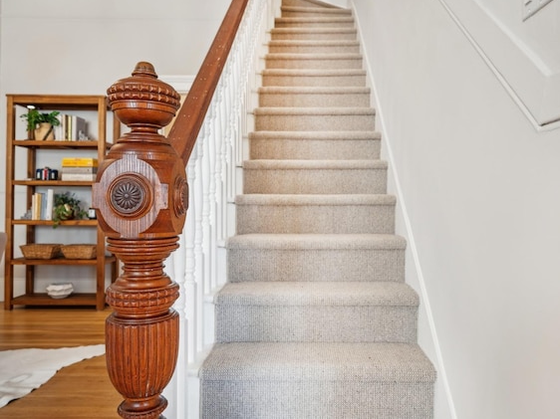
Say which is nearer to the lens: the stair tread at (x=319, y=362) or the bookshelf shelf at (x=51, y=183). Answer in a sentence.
Of the two, the stair tread at (x=319, y=362) and the bookshelf shelf at (x=51, y=183), the one nearest the camera is the stair tread.
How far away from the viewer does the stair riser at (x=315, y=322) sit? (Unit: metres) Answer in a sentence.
In camera coordinates, the stair riser at (x=315, y=322) has a depth of 2.17 meters.
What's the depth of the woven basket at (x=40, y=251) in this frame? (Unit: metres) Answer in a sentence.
The woven basket at (x=40, y=251) appears at a camera distance of 4.13 meters.
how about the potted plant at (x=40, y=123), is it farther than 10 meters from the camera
No
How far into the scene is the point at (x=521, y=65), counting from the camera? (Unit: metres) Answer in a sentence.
The distance between the camera and the point at (x=521, y=65) comes out to 1.40 meters.
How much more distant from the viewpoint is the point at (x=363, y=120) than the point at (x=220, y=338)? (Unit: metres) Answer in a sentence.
Measured from the camera, the point at (x=363, y=120) sits behind the point at (x=220, y=338) by 1.07 meters.
